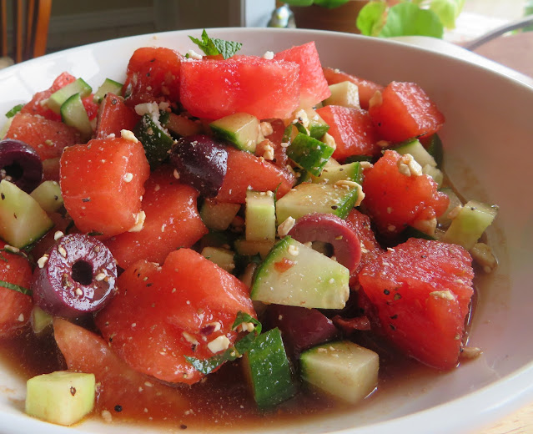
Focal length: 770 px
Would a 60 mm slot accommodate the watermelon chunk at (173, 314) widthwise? Yes.
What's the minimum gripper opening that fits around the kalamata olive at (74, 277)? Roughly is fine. Approx. 20 mm.
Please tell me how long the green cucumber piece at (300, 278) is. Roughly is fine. Approx. 24 mm.
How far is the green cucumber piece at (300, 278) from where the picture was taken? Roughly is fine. Approx. 193 mm.
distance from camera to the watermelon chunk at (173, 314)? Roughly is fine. Approx. 187 mm.
